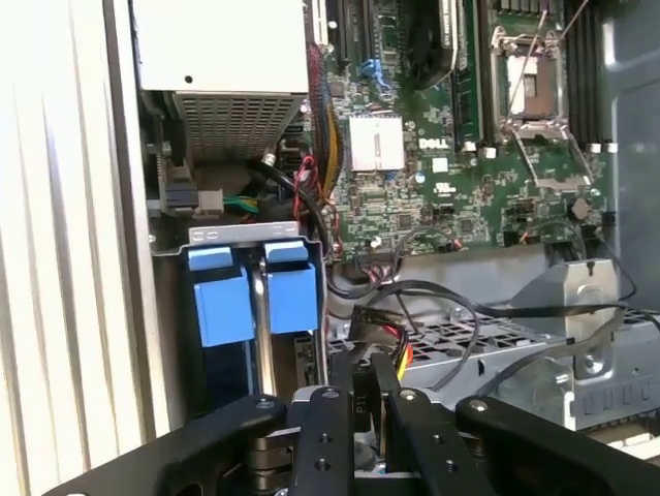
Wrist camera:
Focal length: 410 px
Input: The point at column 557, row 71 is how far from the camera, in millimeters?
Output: 375 mm
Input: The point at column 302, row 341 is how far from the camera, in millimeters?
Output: 182 mm
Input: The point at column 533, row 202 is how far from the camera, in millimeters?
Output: 374 mm
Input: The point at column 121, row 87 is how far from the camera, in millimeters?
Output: 144 mm
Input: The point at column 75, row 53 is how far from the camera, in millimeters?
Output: 139 mm
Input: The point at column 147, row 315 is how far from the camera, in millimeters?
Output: 149 mm
